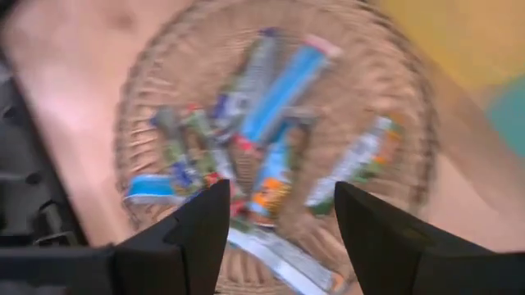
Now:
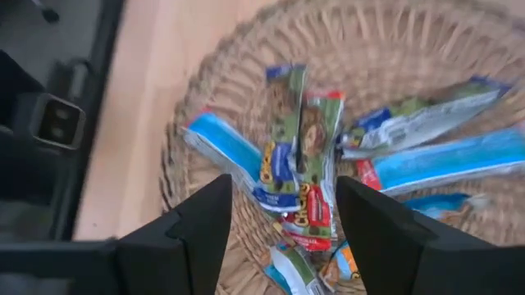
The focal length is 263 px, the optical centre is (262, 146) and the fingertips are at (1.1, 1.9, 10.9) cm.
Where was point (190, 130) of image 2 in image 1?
[132, 195]
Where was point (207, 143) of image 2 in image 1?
[145, 196]
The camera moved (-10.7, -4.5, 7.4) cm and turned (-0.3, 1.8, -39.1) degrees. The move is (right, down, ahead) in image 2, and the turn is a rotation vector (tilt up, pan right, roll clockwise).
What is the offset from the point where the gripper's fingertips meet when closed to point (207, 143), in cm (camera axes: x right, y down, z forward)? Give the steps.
In image 1: (145, 196)
Lens distortion: small
Without the rotation = (145, 196) rotated by (0.3, -1.8, 39.1) degrees = (131, 106)
Shift in x = 131 - 207 = -76 px
Pixels from centre = 131 - 262 = -131 px
Depth = (focal length × move right - pixels from centre × move ahead) / shift = (263 × (-10.7) - (-131) × 7.4) / (-76) = (-2814.1 - (-969.4)) / (-76) = -1844.7 / (-76) = 24.3 cm
Right of the camera = (x - centre x) × depth / focal length = (207 - 262) × 24.3 / 263 = -5.1 cm
Down from the camera = (y - centre y) × depth / focal length = (143 - 146) × 24.3 / 263 = -0.3 cm
Offset = (right, down, depth) - fingertips = (-5.1, -0.3, 24.3) - (1.1, 1.9, 10.9) = (-6.2, -2.2, 13.4) cm
Would closing now pinch that exact spot? no
